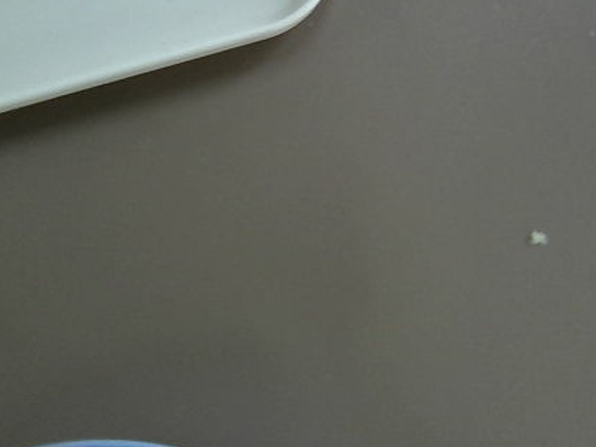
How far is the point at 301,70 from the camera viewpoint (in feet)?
0.814

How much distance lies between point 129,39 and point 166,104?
0.030 m

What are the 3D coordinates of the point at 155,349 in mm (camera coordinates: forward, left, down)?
(245, 53, 46)

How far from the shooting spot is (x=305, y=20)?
0.819ft

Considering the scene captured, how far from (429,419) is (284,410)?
5.2cm

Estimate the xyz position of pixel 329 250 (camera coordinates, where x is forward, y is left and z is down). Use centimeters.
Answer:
(24.4, -1.2, 1.0)

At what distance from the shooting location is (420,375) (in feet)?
0.787

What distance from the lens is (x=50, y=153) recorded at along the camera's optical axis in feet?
0.824

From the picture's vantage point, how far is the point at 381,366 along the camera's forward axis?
24.1 centimetres

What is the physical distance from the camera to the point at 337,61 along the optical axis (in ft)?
0.813

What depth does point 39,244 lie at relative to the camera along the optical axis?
0.819 feet

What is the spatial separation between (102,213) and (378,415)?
12.6 centimetres

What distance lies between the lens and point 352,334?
9.53 inches

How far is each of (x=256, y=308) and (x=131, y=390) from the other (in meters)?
0.055

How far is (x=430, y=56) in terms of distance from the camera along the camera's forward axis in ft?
0.809

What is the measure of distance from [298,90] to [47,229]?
0.357 feet

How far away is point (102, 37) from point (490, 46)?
5.87 inches

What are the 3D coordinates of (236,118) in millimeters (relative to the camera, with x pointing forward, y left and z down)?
(248, 24, -40)
